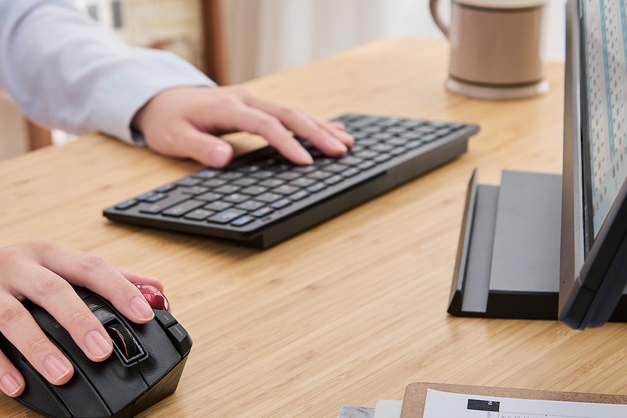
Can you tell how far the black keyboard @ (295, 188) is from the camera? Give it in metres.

1.023 m.

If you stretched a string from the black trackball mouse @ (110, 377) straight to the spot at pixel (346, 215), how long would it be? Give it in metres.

0.273 m.

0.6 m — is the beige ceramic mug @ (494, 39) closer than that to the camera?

No.

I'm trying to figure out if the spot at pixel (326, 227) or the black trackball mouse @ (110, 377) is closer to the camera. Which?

The black trackball mouse @ (110, 377).

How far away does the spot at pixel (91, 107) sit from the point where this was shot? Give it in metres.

1.202 m.

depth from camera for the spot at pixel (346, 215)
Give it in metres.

1.025 m.

